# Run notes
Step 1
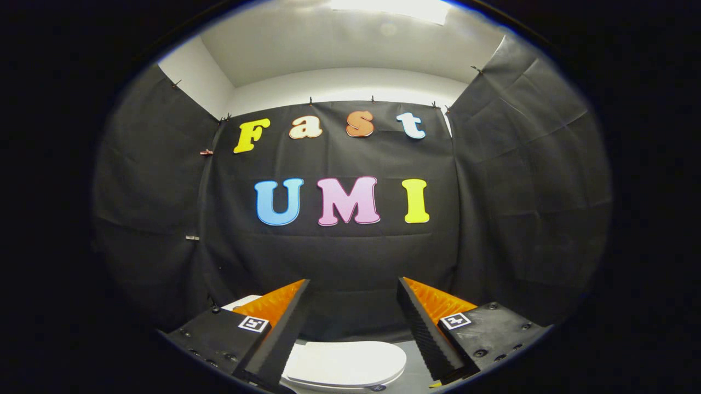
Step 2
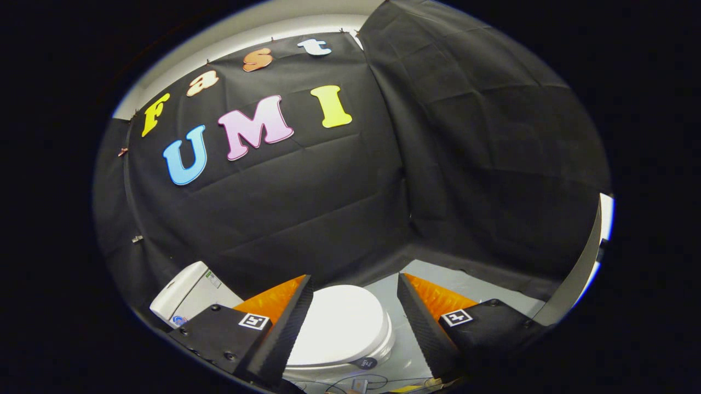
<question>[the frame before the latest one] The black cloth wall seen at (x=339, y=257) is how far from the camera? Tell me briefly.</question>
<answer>37.1 inches.</answer>
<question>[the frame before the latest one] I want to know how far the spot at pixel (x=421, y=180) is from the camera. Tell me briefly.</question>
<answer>44.4 inches or so.</answer>
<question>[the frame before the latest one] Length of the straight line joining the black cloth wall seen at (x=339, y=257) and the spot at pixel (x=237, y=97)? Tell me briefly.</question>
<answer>approx 119.0 inches</answer>
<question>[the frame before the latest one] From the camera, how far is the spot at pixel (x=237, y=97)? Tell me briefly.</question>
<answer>Around 73.2 inches.</answer>
